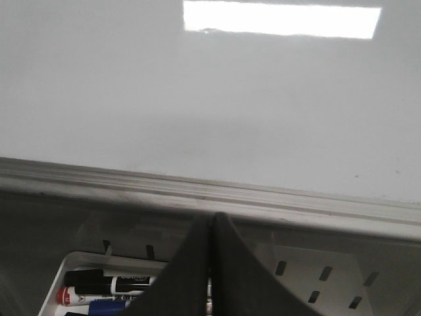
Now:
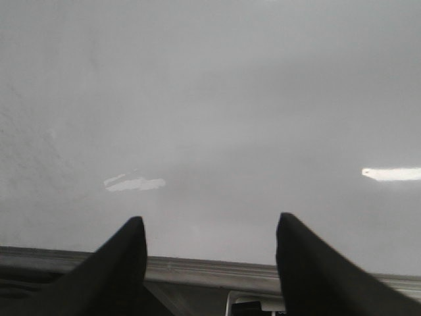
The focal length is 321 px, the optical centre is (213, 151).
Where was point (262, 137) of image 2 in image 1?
[136, 23]
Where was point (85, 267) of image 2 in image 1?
on the gripper
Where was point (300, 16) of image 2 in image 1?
out of view
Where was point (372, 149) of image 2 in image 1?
[247, 57]
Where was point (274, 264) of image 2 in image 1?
[118, 169]
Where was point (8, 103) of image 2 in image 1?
out of view
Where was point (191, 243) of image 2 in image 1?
[14, 138]
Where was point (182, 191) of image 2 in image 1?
[20, 70]
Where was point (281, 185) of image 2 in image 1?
[147, 80]
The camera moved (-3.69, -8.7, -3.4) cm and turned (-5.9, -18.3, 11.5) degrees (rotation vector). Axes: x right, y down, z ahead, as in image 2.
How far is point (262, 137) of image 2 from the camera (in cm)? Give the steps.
In image 1: (136, 23)
Lens distortion: small
Corrected for the turn = (136, 23) rotated by (5.9, 18.3, -11.5) degrees = (211, -3)
Parallax in y = -3 − 137 = -140 px
Pixels from centre = -3 − 151 = -154 px
Depth = (focal length × move down − pixels from centre × move ahead) / parallax = (321 × (-8.7) − (-154) × (-3.4)) / (-140) = (-2792.7 − 523.6) / (-140) = -3316.3 / (-140) = 23.7 cm
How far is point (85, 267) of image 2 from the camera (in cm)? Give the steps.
In image 1: it moves with the camera, so can't triangulate
Depth by eye ≈ 8.0 cm
